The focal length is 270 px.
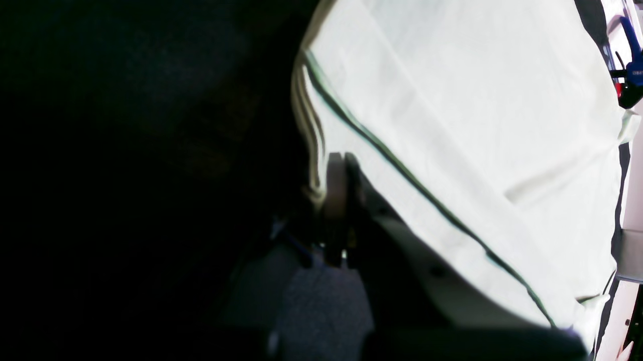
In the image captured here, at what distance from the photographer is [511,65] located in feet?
0.64

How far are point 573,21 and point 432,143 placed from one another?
0.927 ft

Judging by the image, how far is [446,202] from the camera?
0.522 ft

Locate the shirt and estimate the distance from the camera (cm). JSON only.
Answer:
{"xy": [452, 100], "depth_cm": 15.9}

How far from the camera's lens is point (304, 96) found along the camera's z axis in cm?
10.4

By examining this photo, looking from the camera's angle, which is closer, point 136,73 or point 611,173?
point 136,73

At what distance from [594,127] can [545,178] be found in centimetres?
17.5

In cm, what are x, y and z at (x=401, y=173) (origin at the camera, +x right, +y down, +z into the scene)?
(3.8, -0.5, 13.9)

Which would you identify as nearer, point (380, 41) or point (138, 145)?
point (138, 145)

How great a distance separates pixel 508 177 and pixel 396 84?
130 millimetres

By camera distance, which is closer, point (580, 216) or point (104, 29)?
point (104, 29)

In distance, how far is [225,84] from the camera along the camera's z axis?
0.10 m

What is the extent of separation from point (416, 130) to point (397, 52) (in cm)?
3.9

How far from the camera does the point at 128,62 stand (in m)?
0.08

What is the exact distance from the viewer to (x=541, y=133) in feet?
0.76

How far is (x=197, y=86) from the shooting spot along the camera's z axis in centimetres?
9.0

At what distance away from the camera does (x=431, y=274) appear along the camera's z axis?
2.44 inches

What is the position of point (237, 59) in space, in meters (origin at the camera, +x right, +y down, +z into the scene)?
(-0.032, -0.044, 0.097)
